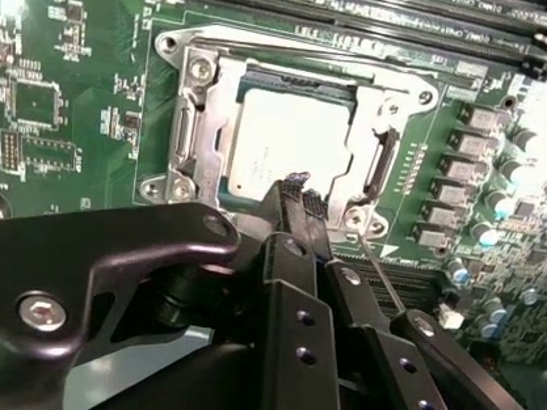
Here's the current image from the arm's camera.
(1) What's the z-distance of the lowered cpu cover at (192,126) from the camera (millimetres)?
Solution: The camera is 188 millimetres from the lowered cpu cover at (192,126).
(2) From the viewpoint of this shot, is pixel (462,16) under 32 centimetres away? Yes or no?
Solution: yes
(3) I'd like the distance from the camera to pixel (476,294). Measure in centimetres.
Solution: Somewhere near 24 centimetres.
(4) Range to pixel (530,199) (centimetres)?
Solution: Roughly 22 centimetres from the viewpoint.
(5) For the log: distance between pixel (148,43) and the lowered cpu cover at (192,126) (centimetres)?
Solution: My estimate is 3 centimetres.
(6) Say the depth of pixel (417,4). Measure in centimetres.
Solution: Approximately 18 centimetres.
